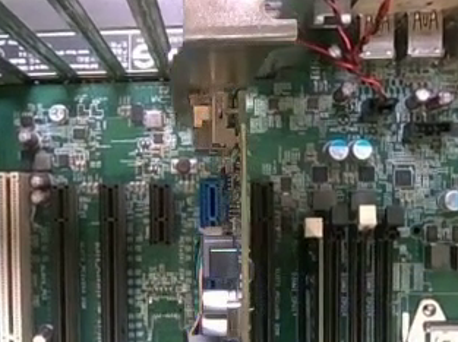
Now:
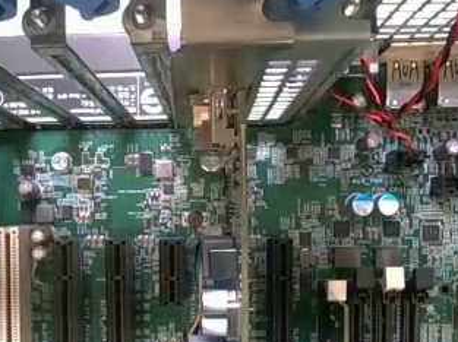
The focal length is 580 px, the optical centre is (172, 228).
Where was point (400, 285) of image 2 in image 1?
[372, 222]
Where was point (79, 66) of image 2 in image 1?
[72, 3]
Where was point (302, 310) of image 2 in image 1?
[284, 252]
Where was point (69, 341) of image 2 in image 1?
[66, 280]
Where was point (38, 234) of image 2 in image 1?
[37, 179]
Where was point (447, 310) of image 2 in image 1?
[418, 250]
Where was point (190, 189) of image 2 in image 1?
[179, 138]
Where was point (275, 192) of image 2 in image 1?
[258, 140]
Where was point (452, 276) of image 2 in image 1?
[423, 218]
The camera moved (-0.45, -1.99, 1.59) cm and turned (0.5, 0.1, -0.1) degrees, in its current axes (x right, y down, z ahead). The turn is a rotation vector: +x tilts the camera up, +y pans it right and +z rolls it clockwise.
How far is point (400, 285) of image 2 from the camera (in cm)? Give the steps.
Same point in image 1: (372, 222)
Lens distortion: small
Corrected for the turn = (372, 222) rotated by (-0.5, -0.1, 0.1) degrees = (371, 227)
Shift in y = 227 − 285 = -58 px
Pixels from centre = 227 − 228 = -1 px
Depth = (focal length × move down − pixels from centre × move ahead) / shift = (580 × (-1.99) − (-1) × 1.59) / (-58) = (-1154.2 − (-1.59)) / (-58) = -1152.61 / (-58) = 19.9 cm
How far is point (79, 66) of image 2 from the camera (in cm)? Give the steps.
Same point in image 1: (72, 3)
Lens distortion: small
Corrected for the turn = (72, 3) rotated by (-0.5, -0.1, 0.1) degrees = (72, 9)
Shift in y = 9 − 66 = -57 px
Pixels from centre = 9 − 228 = -219 px
Depth = (focal length × move down − pixels from centre × move ahead) / shift = (580 × (-1.99) − (-219) × 1.59) / (-57) = (-1154.2 − (-348.21)) / (-57) = -805.99 / (-57) = 14.1 cm
